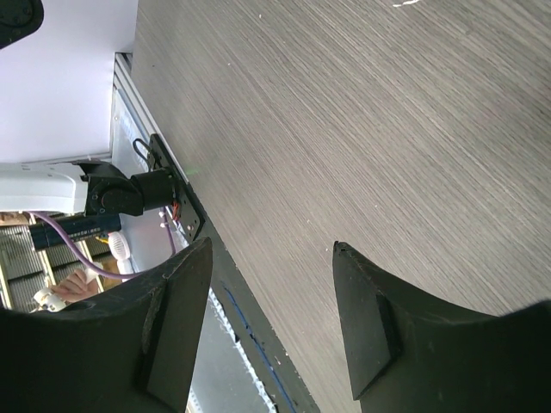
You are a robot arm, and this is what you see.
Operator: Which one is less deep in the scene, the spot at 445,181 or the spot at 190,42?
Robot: the spot at 445,181
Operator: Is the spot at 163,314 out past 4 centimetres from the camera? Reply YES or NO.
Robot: YES
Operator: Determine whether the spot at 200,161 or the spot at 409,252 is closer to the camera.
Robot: the spot at 409,252
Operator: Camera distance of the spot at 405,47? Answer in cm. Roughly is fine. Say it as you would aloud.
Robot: twenty-three centimetres
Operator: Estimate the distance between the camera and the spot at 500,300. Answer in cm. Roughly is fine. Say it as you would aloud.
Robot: twenty-two centimetres
